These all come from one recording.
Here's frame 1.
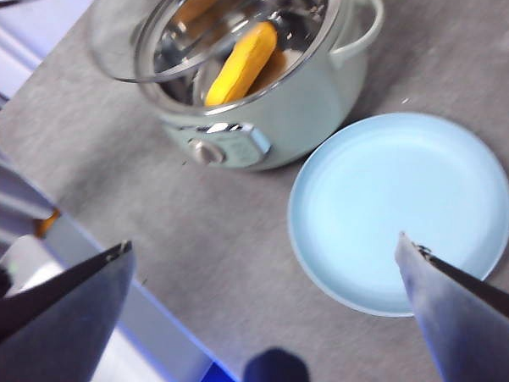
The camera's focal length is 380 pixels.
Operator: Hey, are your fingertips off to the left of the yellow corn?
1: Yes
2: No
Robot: 2
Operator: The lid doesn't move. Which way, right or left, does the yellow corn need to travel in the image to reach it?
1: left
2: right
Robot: 1
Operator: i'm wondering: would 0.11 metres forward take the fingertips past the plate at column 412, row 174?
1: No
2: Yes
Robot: 1
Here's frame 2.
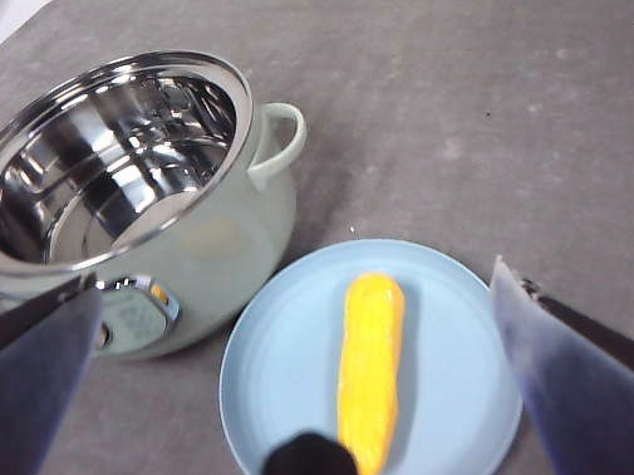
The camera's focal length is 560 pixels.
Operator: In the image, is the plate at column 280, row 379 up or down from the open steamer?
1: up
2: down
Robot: 2
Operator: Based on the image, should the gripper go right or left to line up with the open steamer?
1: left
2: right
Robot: 1
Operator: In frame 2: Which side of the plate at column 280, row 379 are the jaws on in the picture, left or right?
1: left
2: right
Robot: 2
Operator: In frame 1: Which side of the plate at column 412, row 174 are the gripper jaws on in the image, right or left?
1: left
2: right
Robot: 1
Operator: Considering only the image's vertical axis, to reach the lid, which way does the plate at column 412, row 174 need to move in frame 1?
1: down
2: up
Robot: 2
